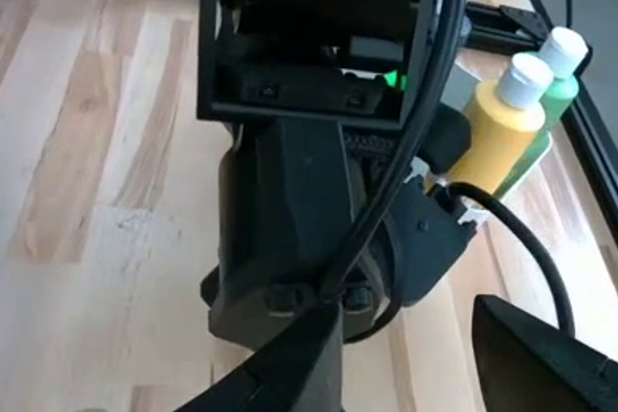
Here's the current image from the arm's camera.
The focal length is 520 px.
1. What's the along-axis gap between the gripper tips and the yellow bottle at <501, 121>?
21.7 centimetres.
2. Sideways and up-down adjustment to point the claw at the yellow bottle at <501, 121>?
6.8 centimetres right / 1.3 centimetres up.
